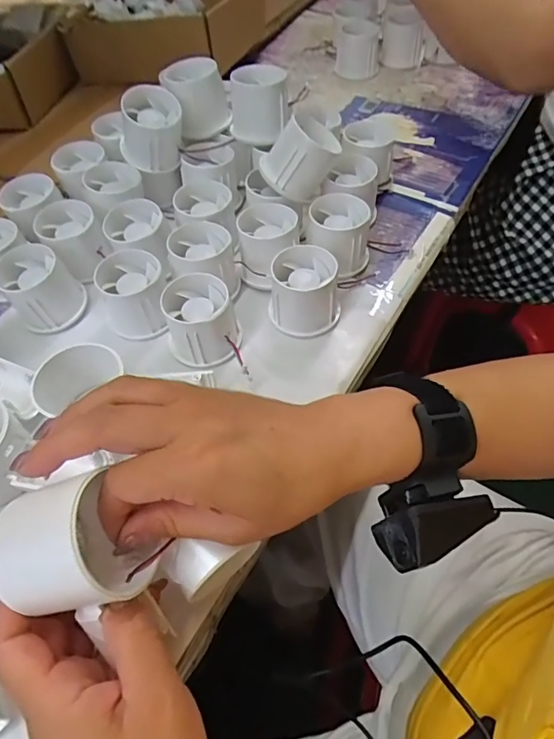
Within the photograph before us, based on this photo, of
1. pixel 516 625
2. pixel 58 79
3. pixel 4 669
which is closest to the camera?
pixel 4 669

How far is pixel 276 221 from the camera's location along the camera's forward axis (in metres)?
0.414

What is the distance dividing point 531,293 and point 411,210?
0.344 meters

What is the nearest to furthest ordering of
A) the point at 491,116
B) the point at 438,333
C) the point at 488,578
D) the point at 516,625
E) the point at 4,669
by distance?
the point at 4,669 → the point at 516,625 → the point at 488,578 → the point at 491,116 → the point at 438,333

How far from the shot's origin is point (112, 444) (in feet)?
0.727

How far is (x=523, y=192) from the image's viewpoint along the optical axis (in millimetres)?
664

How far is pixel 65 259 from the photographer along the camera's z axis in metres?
0.405

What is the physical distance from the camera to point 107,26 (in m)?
0.568

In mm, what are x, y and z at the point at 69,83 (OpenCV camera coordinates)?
(-275, -380, 642)

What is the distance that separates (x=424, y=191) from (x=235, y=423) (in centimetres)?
38.2

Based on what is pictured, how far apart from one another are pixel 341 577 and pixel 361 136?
439 millimetres

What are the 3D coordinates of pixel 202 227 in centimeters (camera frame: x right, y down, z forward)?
(-6.2, -11.8, 40.3)

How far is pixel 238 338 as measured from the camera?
1.277 ft

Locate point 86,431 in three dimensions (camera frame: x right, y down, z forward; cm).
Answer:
(-8.8, 2.9, 22.2)

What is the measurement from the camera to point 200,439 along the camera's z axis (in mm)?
210

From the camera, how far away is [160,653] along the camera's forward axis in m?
0.215

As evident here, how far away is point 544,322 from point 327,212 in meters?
0.591

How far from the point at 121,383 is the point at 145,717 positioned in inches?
5.66

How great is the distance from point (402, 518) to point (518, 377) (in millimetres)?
116

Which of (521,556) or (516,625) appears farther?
(521,556)

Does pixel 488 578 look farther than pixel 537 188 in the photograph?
No

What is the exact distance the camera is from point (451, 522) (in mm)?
255

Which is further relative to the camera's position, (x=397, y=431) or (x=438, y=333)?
(x=438, y=333)
